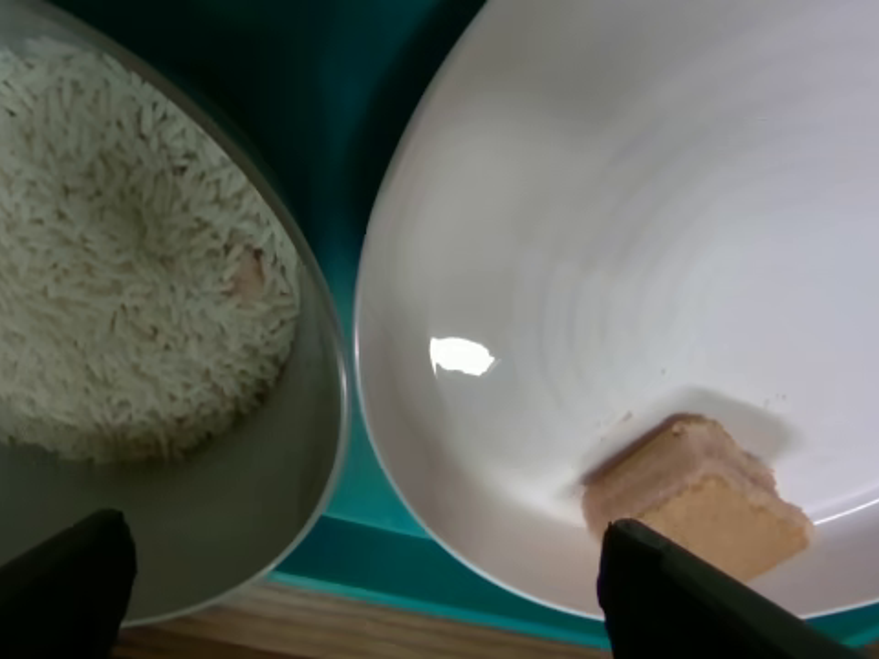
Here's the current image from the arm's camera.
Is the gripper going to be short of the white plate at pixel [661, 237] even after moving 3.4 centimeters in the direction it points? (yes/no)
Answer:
yes
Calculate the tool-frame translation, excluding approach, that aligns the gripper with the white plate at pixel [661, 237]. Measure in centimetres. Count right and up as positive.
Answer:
6.3, 3.5
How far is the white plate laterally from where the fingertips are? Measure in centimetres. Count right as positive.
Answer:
6.3
